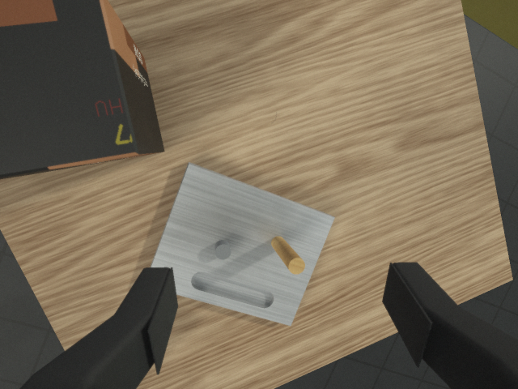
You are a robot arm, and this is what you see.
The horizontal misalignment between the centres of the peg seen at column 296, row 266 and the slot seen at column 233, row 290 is 3 cm.
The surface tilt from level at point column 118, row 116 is 0°.
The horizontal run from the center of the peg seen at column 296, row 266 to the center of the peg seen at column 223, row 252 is 3 cm.
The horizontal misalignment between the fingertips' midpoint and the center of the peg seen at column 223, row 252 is 2 cm.
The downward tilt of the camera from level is 77°.
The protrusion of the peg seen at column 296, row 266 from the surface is 3 cm.
